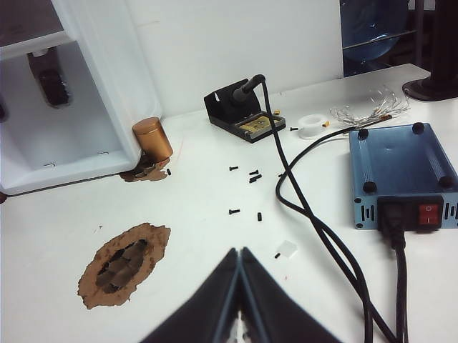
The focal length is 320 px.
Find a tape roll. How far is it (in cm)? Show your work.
Position in the image: (310, 124)
Edge pixels: (299, 128), (324, 122)
Size in pixels = √((324 − 299)² + (128 − 122)²) = 26 px
Real size ≈ 3.8 cm
Depth = focal length × real size / size in pixels = 320 × 3.8 / 26 = 46.8 cm
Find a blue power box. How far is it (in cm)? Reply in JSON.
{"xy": [401, 166], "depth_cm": 33.1}
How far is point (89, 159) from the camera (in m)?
0.58
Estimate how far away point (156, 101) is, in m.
0.69
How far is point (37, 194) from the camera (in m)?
0.55
